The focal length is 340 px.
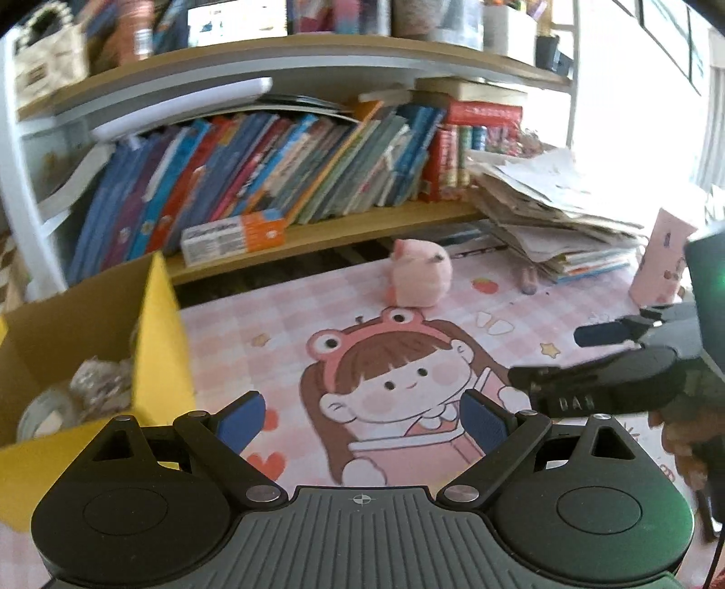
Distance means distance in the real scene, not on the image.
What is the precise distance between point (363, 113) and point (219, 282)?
0.35 metres

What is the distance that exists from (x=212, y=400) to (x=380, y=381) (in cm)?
16.5

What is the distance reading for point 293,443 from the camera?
265mm

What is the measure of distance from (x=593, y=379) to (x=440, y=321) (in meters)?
0.26

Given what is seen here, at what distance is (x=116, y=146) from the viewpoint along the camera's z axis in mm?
332

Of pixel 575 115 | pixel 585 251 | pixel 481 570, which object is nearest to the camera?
pixel 481 570

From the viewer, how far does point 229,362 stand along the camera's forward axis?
340mm

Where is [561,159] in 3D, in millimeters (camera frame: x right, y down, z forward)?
(408, -318, 562)

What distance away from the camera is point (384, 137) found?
0.50 metres

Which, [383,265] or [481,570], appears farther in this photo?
[383,265]

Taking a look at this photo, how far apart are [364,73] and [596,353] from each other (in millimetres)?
616

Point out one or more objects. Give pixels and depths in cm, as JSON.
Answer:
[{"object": "yellow cardboard box", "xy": [161, 326], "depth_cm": 24.7}, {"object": "pink plush toy", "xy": [421, 272], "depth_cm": 37.7}, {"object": "orange-and-white carton", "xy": [233, 235], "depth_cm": 42.8}]

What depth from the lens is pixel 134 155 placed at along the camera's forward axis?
13.84 inches

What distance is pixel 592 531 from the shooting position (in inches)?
1.60

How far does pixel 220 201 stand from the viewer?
0.45 meters

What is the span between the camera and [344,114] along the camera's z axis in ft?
1.57

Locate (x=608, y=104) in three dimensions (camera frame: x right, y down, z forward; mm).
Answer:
(490, -418, 447)

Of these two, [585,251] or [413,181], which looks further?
[413,181]
